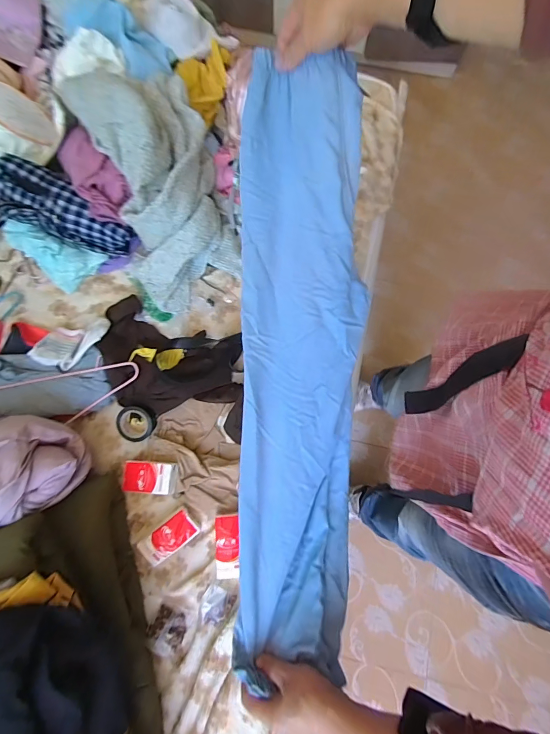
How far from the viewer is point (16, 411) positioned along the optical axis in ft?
2.263

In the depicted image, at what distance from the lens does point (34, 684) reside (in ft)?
1.361

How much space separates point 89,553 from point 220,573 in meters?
0.212

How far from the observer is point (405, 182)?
152.3cm

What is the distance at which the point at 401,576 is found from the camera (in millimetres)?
1084

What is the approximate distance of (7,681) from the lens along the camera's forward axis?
408 mm

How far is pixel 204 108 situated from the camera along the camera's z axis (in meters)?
0.801

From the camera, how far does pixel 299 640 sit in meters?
0.457

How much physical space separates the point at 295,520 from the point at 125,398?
0.406 metres

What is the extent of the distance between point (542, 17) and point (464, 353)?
0.302 meters

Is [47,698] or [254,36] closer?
[47,698]

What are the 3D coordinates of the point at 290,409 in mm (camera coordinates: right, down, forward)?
(21, 58, 515)

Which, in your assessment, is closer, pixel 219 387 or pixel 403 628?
pixel 219 387

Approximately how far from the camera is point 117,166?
0.710 metres

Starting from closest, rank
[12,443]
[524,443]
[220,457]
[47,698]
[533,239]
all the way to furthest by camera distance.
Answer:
[524,443], [47,698], [12,443], [220,457], [533,239]

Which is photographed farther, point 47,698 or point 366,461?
point 366,461

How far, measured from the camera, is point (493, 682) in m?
0.984

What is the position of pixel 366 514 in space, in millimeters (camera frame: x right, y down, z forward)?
(236, 381, 968)

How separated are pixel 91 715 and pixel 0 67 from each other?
1113mm

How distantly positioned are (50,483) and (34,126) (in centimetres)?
70.3

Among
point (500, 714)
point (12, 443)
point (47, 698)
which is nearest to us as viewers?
point (47, 698)

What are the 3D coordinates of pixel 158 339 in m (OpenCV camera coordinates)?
(-0.242, -0.057, 0.779)

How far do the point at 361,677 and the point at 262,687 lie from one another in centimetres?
75.5
